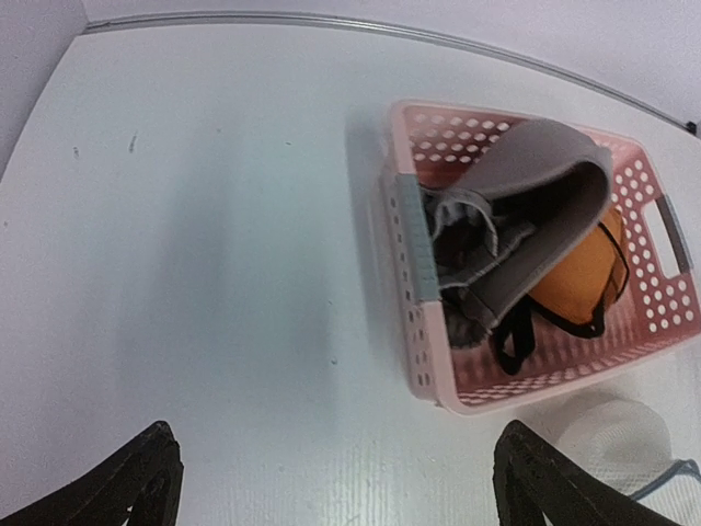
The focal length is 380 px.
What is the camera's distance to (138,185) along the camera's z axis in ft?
0.928

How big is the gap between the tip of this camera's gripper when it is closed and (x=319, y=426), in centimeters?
15.9

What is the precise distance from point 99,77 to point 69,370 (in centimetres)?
30.9

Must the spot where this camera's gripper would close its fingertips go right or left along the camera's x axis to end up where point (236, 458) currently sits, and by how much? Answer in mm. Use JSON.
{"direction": "left", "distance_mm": 71}

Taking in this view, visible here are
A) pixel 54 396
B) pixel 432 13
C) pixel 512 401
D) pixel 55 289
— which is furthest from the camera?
pixel 432 13

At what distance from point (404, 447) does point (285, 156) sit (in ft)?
0.824

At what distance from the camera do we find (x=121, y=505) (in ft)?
0.203

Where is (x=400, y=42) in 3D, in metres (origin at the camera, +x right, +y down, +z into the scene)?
(0.071, -0.260, 0.399)

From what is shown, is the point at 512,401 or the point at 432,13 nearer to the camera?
the point at 512,401

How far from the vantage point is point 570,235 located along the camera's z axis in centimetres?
18.5

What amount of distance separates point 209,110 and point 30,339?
0.259m

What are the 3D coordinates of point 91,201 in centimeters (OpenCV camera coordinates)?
(-21.6, -4.8, 27.1)

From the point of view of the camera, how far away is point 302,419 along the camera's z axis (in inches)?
9.42

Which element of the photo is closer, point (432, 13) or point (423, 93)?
point (423, 93)

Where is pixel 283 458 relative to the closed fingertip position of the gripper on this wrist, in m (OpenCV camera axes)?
(-0.039, 0.084, 0.134)

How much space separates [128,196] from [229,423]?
0.199 m

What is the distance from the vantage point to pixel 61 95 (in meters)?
0.308

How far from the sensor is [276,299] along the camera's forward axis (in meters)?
0.267

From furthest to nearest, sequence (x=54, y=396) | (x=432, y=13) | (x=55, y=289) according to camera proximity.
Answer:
(x=432, y=13)
(x=55, y=289)
(x=54, y=396)

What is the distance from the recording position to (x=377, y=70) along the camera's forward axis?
0.370m

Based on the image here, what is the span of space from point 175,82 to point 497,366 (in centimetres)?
39.9

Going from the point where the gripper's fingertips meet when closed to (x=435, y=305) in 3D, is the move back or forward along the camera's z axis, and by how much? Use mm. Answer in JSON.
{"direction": "forward", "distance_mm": 101}

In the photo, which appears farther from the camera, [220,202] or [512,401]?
[220,202]

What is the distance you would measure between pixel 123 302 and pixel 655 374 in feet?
1.679

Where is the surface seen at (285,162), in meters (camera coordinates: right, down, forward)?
(-0.048, -0.080, 0.309)

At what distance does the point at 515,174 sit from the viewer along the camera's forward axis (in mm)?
204

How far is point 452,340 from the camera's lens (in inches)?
9.99
